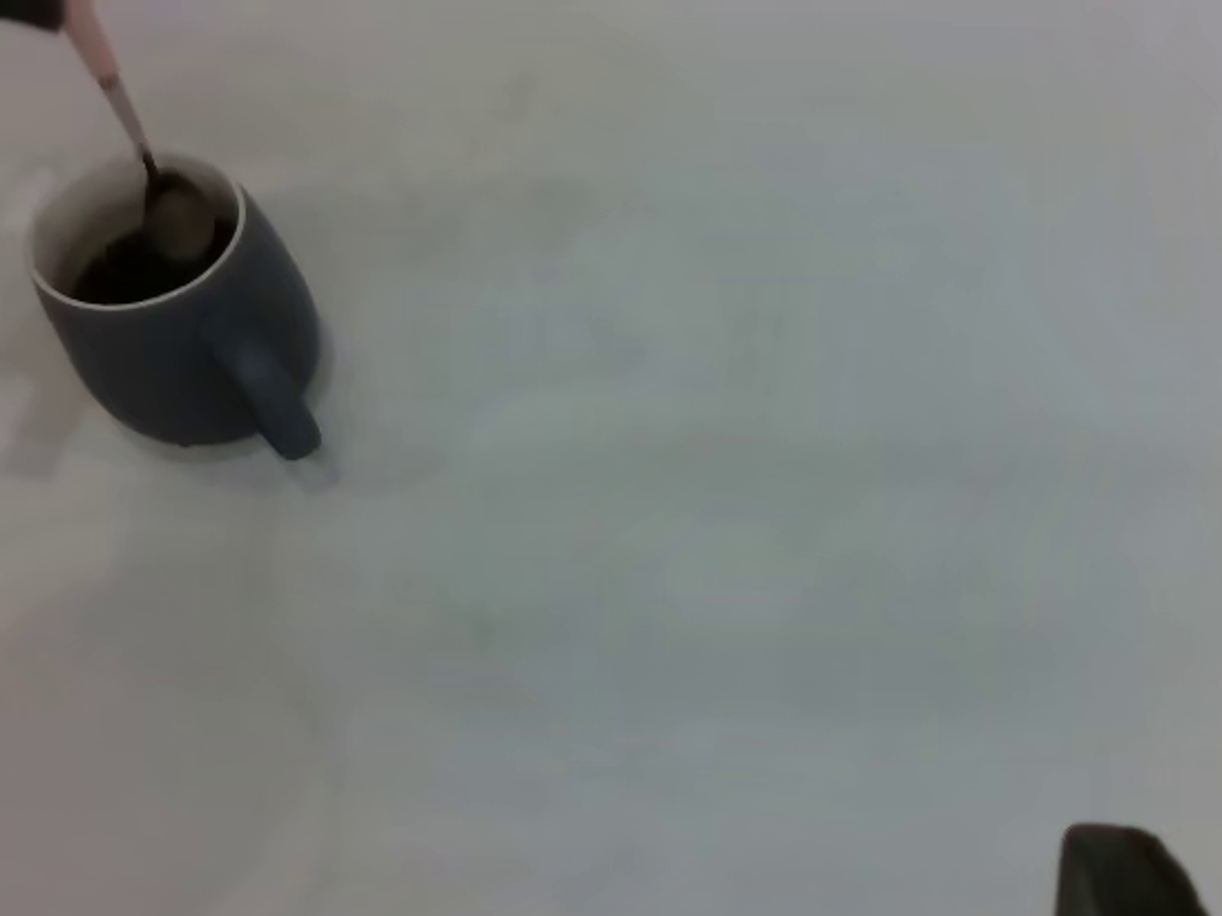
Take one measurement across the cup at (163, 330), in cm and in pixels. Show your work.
True size ≈ 9.2 cm
Edge pixels: (79, 373), (294, 265)
Apparent size = √((294 - 79)² + (373 - 265)²) = 241 px
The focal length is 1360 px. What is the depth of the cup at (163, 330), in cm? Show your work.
Distance from the camera = focal length · true size / apparent size = 1360 · 9.2 / 241 = 51.9 cm
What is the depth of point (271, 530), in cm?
53.9
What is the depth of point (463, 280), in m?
0.601
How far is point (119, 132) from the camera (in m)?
0.642
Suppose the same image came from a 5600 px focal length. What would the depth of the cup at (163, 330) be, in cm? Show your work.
Distance from the camera = focal length · true size / apparent size = 5600 · 9.2 / 241 = 213.8 cm
